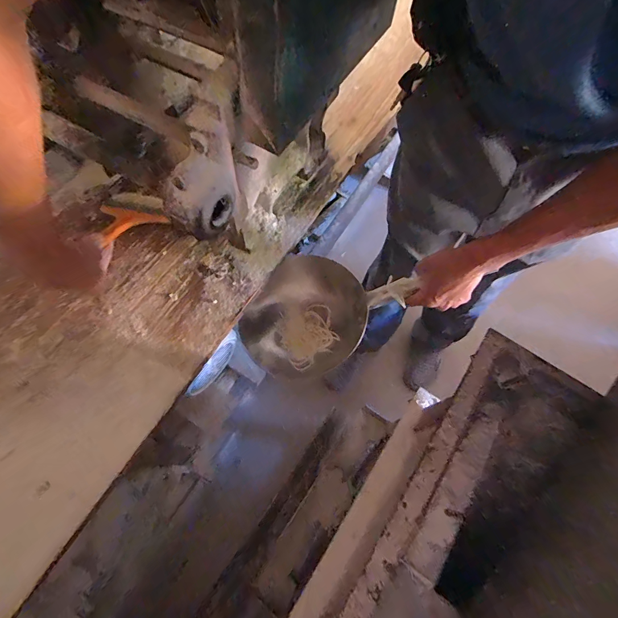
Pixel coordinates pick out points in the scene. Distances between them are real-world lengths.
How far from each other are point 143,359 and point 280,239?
0.291 m

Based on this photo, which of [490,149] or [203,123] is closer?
[203,123]

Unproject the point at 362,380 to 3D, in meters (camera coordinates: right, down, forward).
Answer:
(0.175, 0.237, 1.126)

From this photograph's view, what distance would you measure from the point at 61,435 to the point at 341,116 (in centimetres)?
76.0

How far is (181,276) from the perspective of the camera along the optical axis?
561 mm

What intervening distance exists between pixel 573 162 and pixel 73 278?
74.4 centimetres

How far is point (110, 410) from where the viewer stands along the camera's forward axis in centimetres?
46.3

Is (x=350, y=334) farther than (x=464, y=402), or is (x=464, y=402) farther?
(x=350, y=334)

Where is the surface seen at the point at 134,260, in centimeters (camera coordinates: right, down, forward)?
(-29.1, -8.1, 57.0)

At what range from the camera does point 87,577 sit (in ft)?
2.405

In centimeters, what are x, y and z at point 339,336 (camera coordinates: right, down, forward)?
(5.8, 5.2, 64.8)

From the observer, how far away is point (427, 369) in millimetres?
1106

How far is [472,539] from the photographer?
0.272 meters

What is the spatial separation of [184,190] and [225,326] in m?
0.216

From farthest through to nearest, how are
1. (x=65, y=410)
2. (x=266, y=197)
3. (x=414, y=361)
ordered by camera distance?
(x=414, y=361) > (x=266, y=197) > (x=65, y=410)

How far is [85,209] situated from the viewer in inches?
23.69

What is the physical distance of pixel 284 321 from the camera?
2.130 ft

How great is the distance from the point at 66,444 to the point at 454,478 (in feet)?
1.528

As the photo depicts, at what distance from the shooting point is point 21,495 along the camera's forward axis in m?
0.419

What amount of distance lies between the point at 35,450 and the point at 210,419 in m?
0.529

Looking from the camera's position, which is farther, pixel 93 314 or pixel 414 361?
pixel 414 361

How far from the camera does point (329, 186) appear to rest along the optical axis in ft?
2.177

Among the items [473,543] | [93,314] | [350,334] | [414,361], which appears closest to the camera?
[473,543]
